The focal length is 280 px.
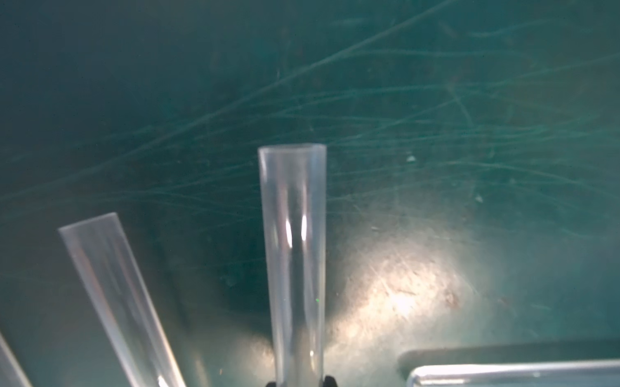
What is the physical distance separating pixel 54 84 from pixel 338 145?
0.287 ft

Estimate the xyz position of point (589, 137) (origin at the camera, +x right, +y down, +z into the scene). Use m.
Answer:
(0.088, -0.016, 0.093)

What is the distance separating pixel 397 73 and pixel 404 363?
9.9cm

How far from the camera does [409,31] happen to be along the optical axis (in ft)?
0.28

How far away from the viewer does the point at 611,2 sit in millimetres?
86

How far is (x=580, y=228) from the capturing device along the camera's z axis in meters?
0.10

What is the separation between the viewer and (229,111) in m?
0.09

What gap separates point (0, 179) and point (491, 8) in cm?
15.9

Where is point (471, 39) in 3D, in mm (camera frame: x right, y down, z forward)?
(47, -41, 86)

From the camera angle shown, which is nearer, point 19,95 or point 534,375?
point 19,95

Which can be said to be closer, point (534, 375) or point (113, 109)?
point (113, 109)

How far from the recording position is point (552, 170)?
9.5 centimetres

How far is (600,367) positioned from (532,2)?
13.0 centimetres

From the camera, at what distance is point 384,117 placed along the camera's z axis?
8.9 cm

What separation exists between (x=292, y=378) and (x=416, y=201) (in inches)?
2.95

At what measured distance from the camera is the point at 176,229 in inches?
3.66

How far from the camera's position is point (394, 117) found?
0.09 meters

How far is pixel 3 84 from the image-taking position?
82mm

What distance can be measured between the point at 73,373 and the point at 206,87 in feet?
0.39

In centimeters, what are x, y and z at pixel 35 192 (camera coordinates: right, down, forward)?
(-9.1, 0.0, 8.8)
